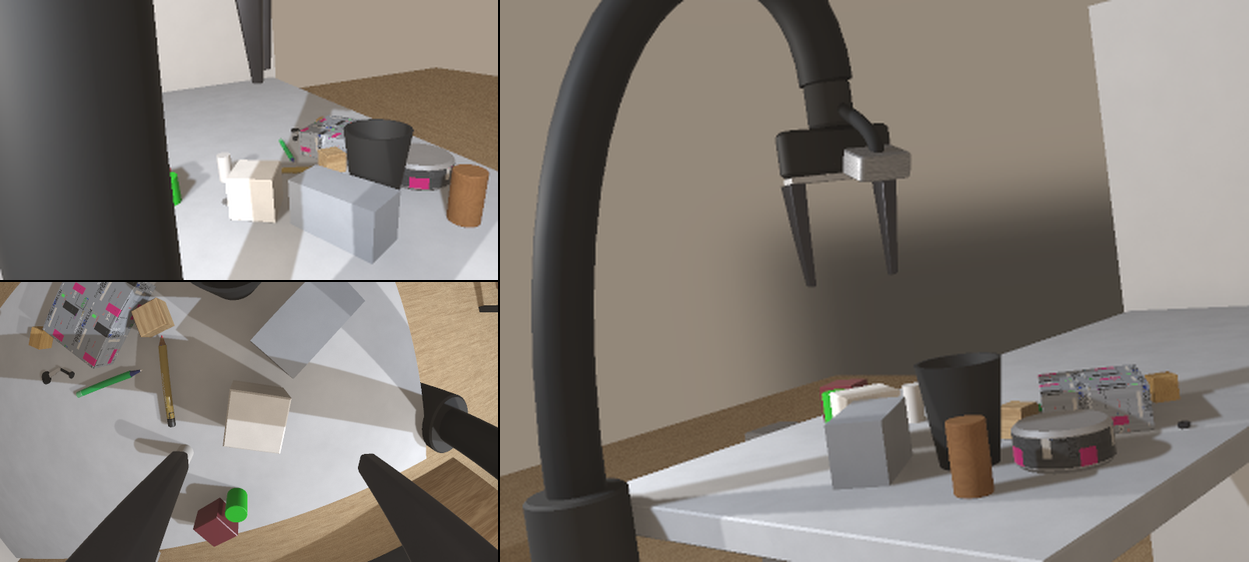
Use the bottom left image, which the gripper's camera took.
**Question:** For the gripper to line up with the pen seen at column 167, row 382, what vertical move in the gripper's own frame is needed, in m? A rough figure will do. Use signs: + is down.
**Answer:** -0.01

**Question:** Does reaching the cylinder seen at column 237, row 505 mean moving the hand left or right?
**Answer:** left

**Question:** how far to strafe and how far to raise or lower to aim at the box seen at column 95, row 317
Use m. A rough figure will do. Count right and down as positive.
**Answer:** -0.17, -0.09

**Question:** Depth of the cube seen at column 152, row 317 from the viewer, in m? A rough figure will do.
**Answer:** 0.21

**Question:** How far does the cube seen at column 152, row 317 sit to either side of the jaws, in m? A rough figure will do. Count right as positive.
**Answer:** -0.11

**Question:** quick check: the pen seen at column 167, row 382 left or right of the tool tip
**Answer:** left

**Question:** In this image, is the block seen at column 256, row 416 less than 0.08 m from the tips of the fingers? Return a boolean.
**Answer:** false

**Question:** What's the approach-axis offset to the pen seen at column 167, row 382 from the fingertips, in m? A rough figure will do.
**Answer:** 0.16

